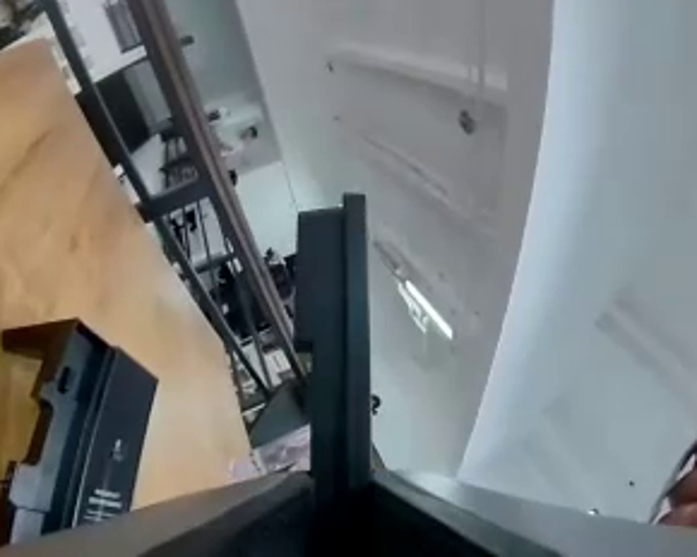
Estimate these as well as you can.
1. Give me the range from the camera to pixel column 183, row 426. Use a full sentence.
From where the picture was taken, pixel column 183, row 426 is about 0.60m away.
2. Does pixel column 433, row 440 sit beyond the 10m mark from the camera? Write 1 for yes and 0 for no.
0
3. distance from pixel column 106, row 409 to pixel column 265, row 394? Use a full sentence.
Pixel column 265, row 394 lies at a distance from pixel column 106, row 409 of about 1.34m.
4. Need the camera-distance difference: pixel column 421, row 133 minus pixel column 265, row 394. Use a full sentence.
Compared with pixel column 265, row 394, pixel column 421, row 133 is farther from the lens by 2.92m.
5. Please report the distance between the lens and pixel column 106, row 409. Use a full sentence.
Along the camera's viewing axis, pixel column 106, row 409 is 0.25m out.
6. camera distance: pixel column 618, row 241 less than pixel column 118, row 428? Write 1 for yes and 0 for no.
0
7. Calculate the distance from pixel column 183, row 426 to pixel column 618, row 241. Use a full sentence.
The distance from pixel column 183, row 426 to pixel column 618, row 241 is 2.77m.
8. Find the distance between pixel column 421, row 133 and pixel column 118, row 428. Use a full sentence.
The real-world distance between pixel column 421, row 133 and pixel column 118, row 428 is approximately 4.76m.
